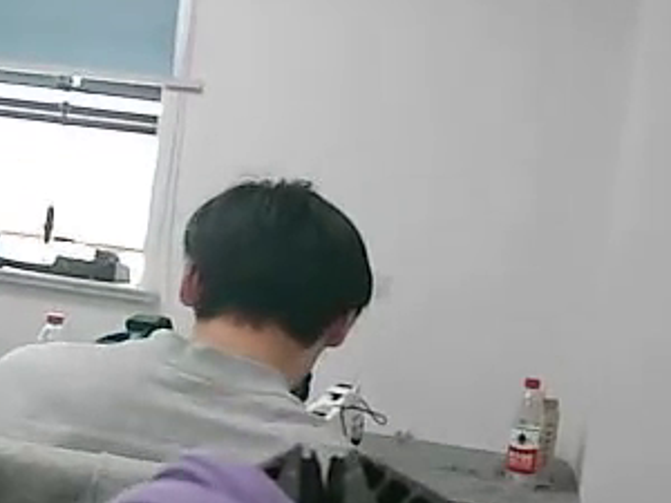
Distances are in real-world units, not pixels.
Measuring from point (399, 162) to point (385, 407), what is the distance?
0.537 metres

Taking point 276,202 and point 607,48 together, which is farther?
point 607,48

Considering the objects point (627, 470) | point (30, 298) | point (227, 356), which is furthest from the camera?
point (30, 298)

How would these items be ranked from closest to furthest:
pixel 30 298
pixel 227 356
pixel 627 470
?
pixel 227 356
pixel 627 470
pixel 30 298

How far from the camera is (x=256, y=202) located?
3.510 feet

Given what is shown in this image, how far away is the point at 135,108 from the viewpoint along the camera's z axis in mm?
2353

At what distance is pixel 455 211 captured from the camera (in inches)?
85.04

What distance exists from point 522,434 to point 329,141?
761 mm

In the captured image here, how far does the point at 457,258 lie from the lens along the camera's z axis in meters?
2.154

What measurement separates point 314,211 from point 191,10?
1.378m

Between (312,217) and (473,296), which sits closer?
(312,217)

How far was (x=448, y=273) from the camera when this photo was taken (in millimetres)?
2158

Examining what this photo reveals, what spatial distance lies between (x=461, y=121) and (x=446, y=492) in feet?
2.643

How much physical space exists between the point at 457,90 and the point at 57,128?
939 millimetres

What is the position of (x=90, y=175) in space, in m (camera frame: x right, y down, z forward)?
(-0.567, -0.175, 2.383)

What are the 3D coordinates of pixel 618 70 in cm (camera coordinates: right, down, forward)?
(58.4, -37.4, 208.4)

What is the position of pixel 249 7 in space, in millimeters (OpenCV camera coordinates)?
(-191, -543, 2293)

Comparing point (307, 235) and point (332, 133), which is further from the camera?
point (332, 133)

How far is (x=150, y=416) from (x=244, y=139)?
145.5 cm

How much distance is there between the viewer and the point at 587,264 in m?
2.073

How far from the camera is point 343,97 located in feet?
7.324

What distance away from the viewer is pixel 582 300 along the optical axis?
2.070m

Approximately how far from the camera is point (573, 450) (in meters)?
1.925
